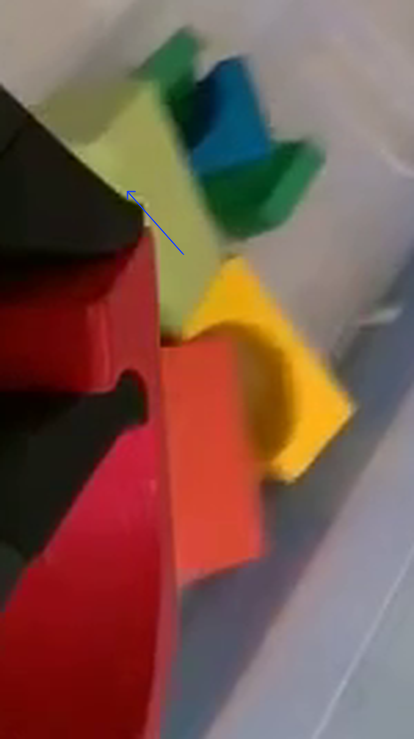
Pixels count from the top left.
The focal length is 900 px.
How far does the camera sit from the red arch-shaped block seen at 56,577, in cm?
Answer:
about 11.6 cm
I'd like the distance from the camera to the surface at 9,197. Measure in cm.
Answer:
about 7.1 cm
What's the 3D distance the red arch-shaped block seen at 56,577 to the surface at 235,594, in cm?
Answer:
about 17.3 cm
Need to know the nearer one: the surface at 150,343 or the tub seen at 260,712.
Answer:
the surface at 150,343
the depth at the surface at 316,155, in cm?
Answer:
about 26.7 cm
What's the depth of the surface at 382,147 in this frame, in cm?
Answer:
about 32.4 cm
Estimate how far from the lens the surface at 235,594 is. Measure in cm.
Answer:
about 28.2 cm
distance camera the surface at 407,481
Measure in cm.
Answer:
about 29.3 cm
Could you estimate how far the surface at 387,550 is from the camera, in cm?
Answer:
about 27.9 cm
